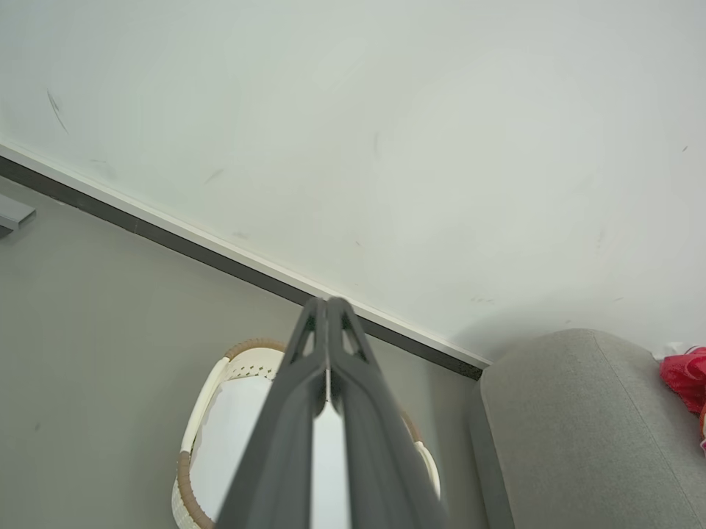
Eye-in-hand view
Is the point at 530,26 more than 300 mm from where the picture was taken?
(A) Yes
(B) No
A
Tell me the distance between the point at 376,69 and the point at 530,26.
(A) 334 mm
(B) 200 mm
B
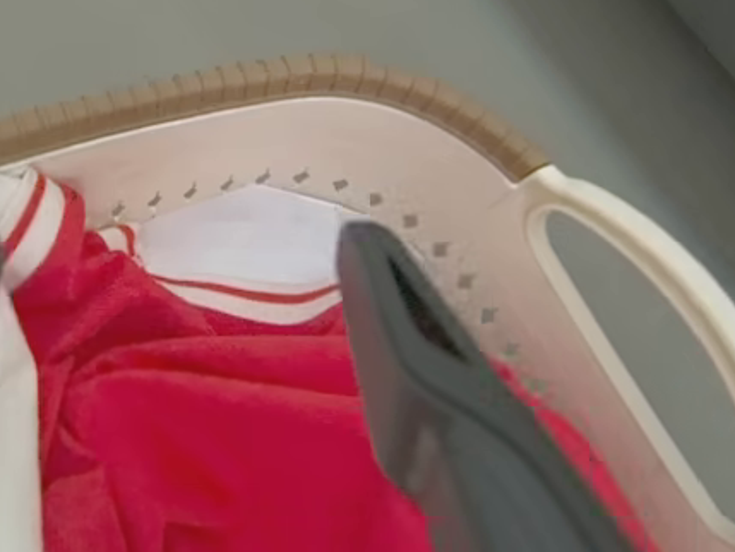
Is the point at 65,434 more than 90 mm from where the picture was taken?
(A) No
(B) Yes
B
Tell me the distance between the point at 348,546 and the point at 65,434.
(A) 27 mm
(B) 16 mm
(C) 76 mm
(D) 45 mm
C
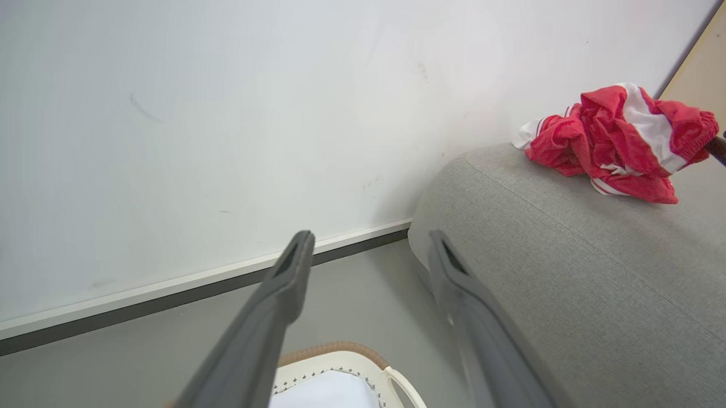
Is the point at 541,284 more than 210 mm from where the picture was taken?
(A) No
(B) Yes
B
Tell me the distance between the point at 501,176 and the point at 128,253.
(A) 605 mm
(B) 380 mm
A
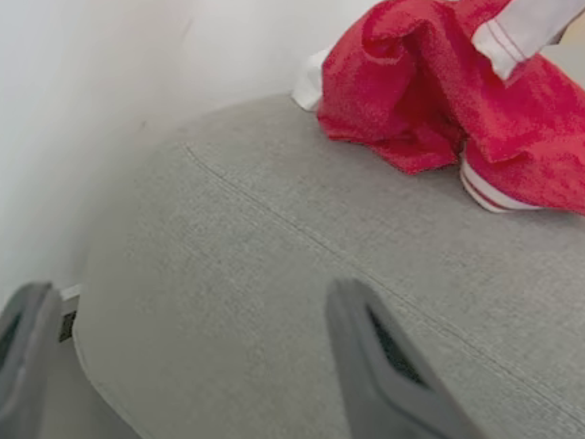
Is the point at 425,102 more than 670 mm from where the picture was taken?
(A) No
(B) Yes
A
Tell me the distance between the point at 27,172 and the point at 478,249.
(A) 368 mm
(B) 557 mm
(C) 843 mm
A
